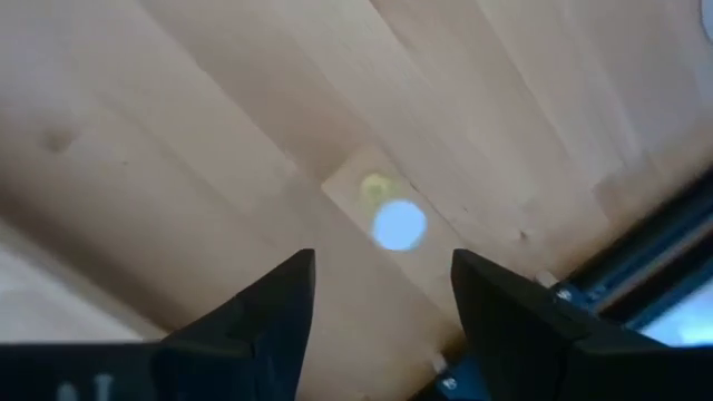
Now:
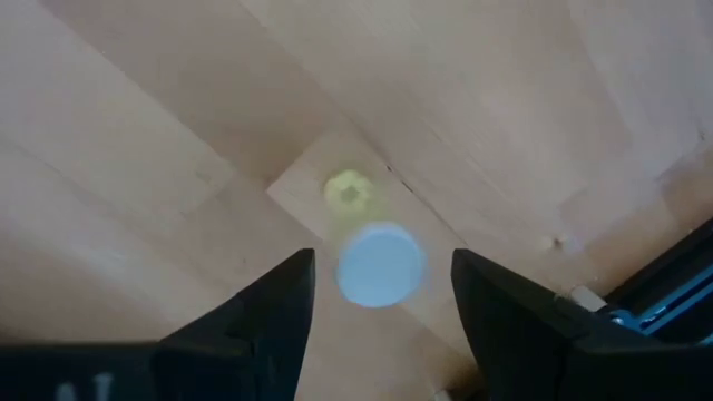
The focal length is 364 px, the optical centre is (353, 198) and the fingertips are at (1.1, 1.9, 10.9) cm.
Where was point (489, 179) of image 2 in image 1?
[471, 184]
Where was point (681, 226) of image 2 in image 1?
[615, 227]
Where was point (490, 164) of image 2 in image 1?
[472, 173]
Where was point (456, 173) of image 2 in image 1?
[448, 178]
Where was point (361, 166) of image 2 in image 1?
[383, 171]
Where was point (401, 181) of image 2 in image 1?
[410, 182]
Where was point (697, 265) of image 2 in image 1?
[625, 255]
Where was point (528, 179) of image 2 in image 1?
[499, 186]
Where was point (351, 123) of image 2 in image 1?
[377, 139]
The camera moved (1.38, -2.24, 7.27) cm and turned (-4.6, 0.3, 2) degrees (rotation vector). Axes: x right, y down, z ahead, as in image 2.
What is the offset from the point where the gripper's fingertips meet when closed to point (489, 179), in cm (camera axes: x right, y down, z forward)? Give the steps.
Same point in image 1: (471, 184)
Lens distortion: small
With the camera's turn undone = (471, 184) rotated by (4.6, -0.3, -2) degrees = (469, 151)
Parallax in y = 151 − 179 = -28 px
Pixels from centre = 151 − 198 = -47 px
Depth = (focal length × move down − pixels from centre × move ahead) ÷ parallax = (364 × (-2.24) − (-47) × 7.27) ÷ (-28) = (-815.36 − (-341.69)) ÷ (-28) = -473.67 ÷ (-28) = 16.9 cm
Right of the camera = (x − centre x) × depth ÷ focal length = (489 − 353) × 16.9 ÷ 364 = 6.3 cm
Down from the camera = (y − centre y) × depth ÷ focal length = (179 − 198) × 16.9 ÷ 364 = -0.9 cm
From the fingertips = (right, down, depth) − fingertips = (6.3, -0.9, 16.9) − (1.1, 1.9, 10.9) = (5.2, -2.8, 6.0) cm
Between the fingers? no
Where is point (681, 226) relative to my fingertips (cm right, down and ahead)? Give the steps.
Same point in image 1: (615, 227)
Lens distortion: small
With the camera's turn undone = (615, 227) rotated by (4.6, -0.3, -2) degrees = (612, 189)
Parallax in x = 612 − 681 = -69 px
Pixels from centre = 612 − 353 = 259 px
Depth = (focal length × move right − pixels from centre × move ahead) ÷ parallax = (364 × 1.38 − 259 × 7.27) ÷ (-69) = (502.32 − 1882.93) ÷ (-69) = -1380.61 ÷ (-69) = 20.0 cm
Right of the camera ≈ 18.3 cm
Down from the camera ≈ 1.6 cm
From the fingertips = (right, down, depth) − fingertips = (18.3, 1.6, 20.0) − (1.1, 1.9, 10.9) = (17.2, -0.3, 9.1) cm
Between the fingers? no
